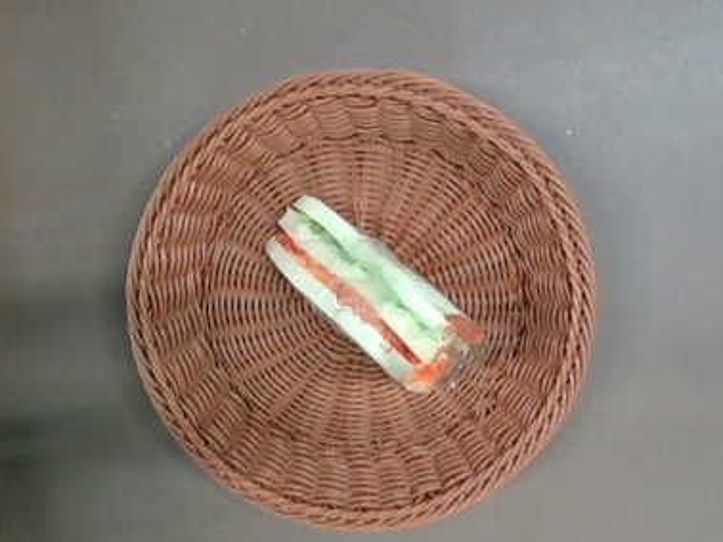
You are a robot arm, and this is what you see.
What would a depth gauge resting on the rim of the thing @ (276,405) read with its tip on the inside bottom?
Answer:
1.8 inches
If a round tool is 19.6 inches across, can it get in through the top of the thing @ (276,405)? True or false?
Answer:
False
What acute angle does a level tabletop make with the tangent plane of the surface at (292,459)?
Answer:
55 degrees
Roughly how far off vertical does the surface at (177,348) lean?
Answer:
29 degrees
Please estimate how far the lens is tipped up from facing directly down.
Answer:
9 degrees
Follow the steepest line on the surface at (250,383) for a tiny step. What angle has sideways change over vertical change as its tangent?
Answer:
87 degrees
